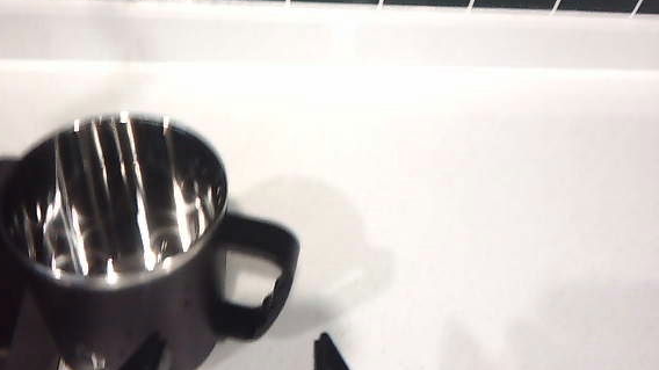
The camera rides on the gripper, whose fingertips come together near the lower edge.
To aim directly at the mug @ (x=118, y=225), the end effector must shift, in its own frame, down.
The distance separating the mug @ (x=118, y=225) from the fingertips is 7 inches.
